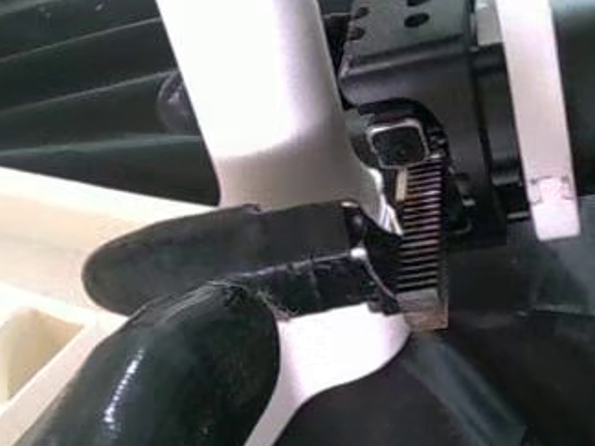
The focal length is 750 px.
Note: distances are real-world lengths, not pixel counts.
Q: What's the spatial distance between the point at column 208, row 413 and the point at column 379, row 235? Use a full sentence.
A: The segment joining the point at column 208, row 413 and the point at column 379, row 235 has a length of 0.076 m.
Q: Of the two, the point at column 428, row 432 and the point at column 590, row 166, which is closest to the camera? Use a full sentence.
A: Between the point at column 428, row 432 and the point at column 590, row 166, the one more in the foreground is the point at column 590, row 166.
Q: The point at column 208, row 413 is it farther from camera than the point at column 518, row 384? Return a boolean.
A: False
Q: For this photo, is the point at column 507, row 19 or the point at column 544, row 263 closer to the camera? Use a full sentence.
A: Between the point at column 507, row 19 and the point at column 544, row 263, the one closer to the camera is the point at column 507, row 19.
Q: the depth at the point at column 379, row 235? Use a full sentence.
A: Relative to the camera, the point at column 379, row 235 sits at a depth of 0.146 m.
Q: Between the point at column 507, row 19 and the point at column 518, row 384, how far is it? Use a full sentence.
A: The distance from the point at column 518, row 384 to the point at column 507, row 19 is 0.124 m.
